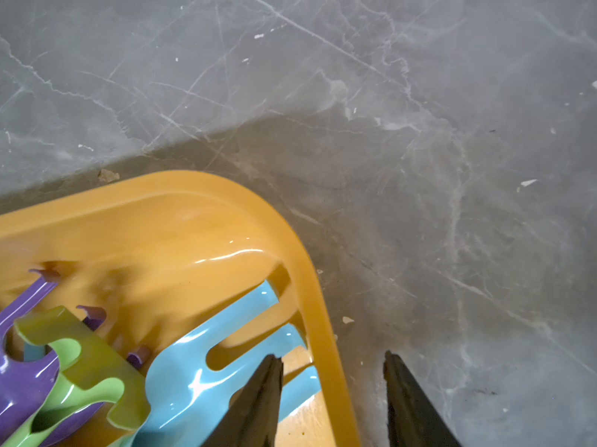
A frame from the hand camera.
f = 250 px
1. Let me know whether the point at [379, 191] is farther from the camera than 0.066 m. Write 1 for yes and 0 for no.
1
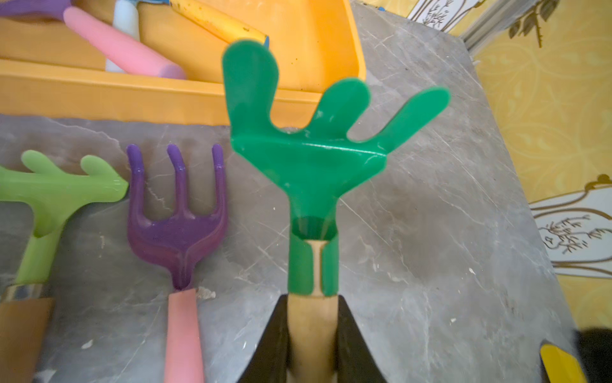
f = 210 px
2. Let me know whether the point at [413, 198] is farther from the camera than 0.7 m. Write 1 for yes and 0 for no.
0
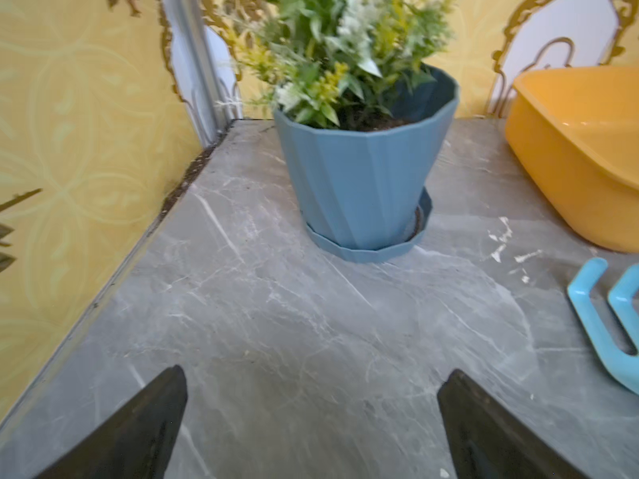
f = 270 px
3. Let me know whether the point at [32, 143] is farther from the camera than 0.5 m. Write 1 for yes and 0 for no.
0
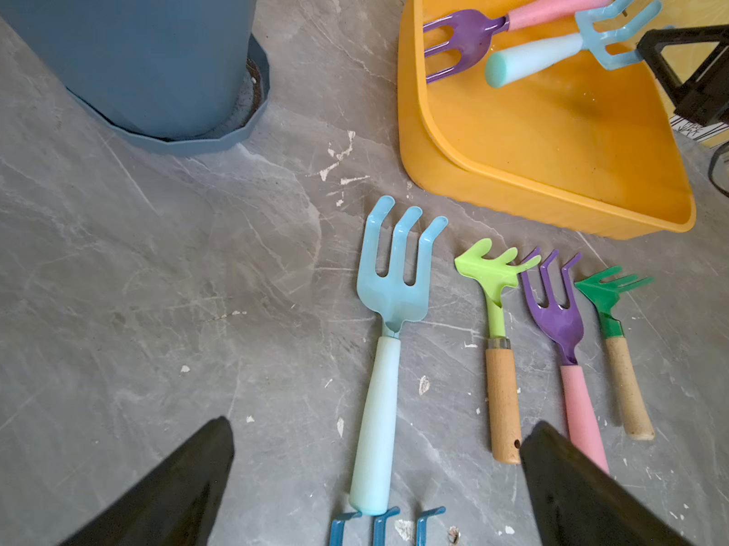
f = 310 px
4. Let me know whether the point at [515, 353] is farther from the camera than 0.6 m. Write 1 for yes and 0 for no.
0
